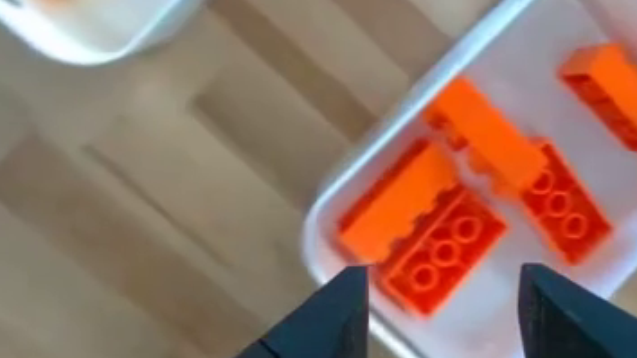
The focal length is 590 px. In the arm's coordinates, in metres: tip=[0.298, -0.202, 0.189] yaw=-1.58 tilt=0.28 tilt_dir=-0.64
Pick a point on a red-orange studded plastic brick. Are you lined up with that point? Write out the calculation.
Red-orange studded plastic brick: pixel (441, 252)
Going straight down, the gripper lands at: (351, 175)
Gap right in the picture ≈ 0.044 m
Gap up in the picture ≈ -0.039 m
Picture right, in the arm's axes = (cos(yaw), sin(yaw)) = (cos(-1.58), sin(-1.58)) = (-0.009, -1.000)
Picture up, in the arm's axes = (-sin(yaw), cos(yaw)) = (1.000, -0.009)
Move = gap right × picture right + gap up × picture up = 0.044 × (-0.009, -1.000) + (-0.039) × (1.000, -0.009) = (-0.039, -0.044) m
Target = tip + move = (0.298, -0.202) + (-0.039, -0.044) = (0.259, -0.246) m
Distance to move = √((-0.039)² + (-0.044)²) = 0.059 m
Lined up (within 0.02 m)? 0.059 ≥ 0.02, so no
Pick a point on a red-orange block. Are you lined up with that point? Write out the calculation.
Red-orange block: pixel (609, 81)
Going straight down, the gripper lands at: (351, 175)
Gap right in the picture ≈ 0.124 m
Gap up in the picture ≈ 0.048 m
Picture right, in the arm's axes = (cos(yaw), sin(yaw)) = (cos(-1.58), sin(-1.58)) = (-0.009, -1.000)
Picture up, in the arm's axes = (-sin(yaw), cos(yaw)) = (1.000, -0.009)
Move = gap right × picture right + gap up × picture up = 0.124 × (-0.009, -1.000) + 0.048 × (1.000, -0.009) = (0.047, -0.124) m
Target = tip + move = (0.298, -0.202) + (0.047, -0.124) = (0.345, -0.326) m
Distance to move = √(0.047² + (-0.124)²) = 0.133 m
Lined up (within 0.02 m)? 0.133 ≥ 0.02, so no
